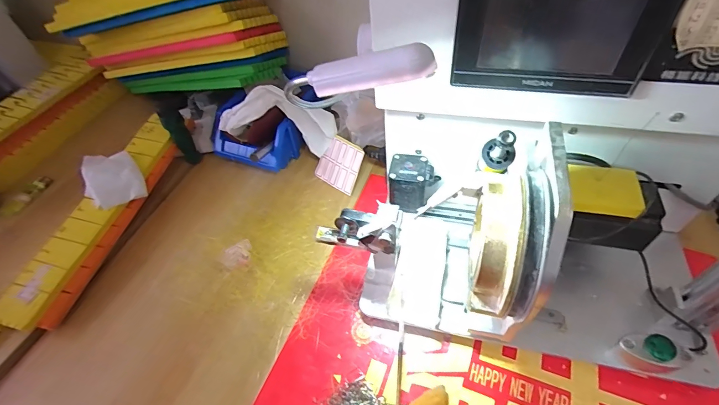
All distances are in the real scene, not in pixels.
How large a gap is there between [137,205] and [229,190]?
5.05 inches

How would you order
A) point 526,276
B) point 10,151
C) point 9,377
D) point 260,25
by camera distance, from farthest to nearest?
1. point 10,151
2. point 260,25
3. point 9,377
4. point 526,276

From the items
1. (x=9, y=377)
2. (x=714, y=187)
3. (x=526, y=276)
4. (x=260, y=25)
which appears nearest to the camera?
(x=526, y=276)

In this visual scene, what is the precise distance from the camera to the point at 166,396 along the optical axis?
389mm

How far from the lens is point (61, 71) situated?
0.692 metres

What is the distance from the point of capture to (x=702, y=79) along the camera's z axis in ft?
0.860

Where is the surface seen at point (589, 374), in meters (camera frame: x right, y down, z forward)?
(0.230, 0.172, 0.366)

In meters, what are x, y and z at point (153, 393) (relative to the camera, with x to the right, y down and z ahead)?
(-0.220, 0.204, 0.391)

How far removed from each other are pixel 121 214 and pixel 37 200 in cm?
19.6

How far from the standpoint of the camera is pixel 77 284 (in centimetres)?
45.9

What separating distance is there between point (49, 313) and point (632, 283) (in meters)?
0.680

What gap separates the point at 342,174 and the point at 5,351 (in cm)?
46.3

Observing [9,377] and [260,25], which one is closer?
[9,377]

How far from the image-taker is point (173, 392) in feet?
1.285

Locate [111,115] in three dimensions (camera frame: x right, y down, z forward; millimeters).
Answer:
(-513, -180, 757)

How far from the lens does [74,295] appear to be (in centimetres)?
45.3

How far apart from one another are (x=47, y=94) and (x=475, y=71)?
0.745 meters

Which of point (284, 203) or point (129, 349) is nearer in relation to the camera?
point (129, 349)

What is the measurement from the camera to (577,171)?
35.1 cm

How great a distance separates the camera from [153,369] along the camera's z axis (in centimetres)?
40.9

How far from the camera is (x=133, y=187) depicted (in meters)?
0.515

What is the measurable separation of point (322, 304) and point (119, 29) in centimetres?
62.7

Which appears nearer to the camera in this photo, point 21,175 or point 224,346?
point 224,346
